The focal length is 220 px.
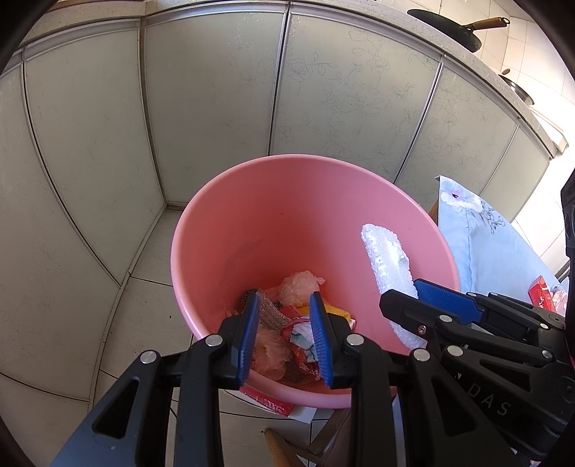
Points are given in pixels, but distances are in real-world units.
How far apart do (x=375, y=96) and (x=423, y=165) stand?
10.51 inches

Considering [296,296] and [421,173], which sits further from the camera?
[421,173]

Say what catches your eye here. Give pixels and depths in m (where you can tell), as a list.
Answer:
- red wrapper (270, 401)
- pink plastic bin (252, 230): 0.248 m

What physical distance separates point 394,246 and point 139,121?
2.198 feet

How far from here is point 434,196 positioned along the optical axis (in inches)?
24.87

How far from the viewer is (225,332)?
0.080 m

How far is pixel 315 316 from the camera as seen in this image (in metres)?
0.097

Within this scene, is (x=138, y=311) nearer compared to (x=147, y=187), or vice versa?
(x=138, y=311)

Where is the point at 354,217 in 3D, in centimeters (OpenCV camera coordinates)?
(7.9, -3.1, 24.8)

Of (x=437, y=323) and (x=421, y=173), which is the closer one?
(x=437, y=323)

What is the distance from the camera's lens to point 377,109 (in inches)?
17.77

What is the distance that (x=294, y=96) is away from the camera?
0.450 meters

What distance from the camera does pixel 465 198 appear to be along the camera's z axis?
23.8 centimetres

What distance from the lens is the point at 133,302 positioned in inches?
20.84

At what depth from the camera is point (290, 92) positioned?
1.450 ft

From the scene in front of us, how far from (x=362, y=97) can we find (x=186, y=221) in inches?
20.42

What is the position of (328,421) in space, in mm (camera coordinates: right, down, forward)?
(100, 418, 393)

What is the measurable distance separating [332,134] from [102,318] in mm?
792
